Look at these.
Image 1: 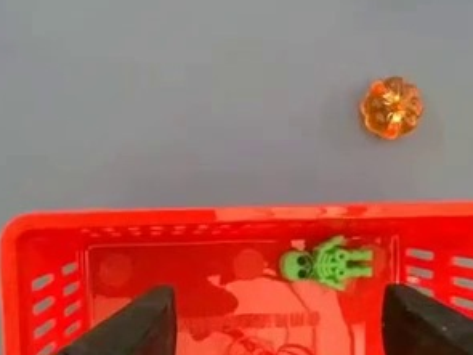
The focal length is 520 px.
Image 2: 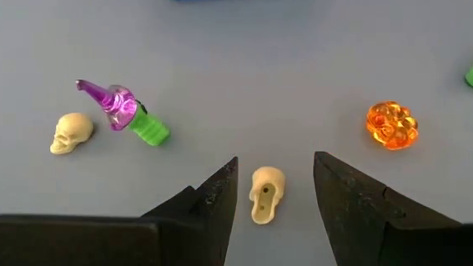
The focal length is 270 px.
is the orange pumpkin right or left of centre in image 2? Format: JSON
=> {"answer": "right"}
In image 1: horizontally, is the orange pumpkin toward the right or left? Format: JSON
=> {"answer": "right"}
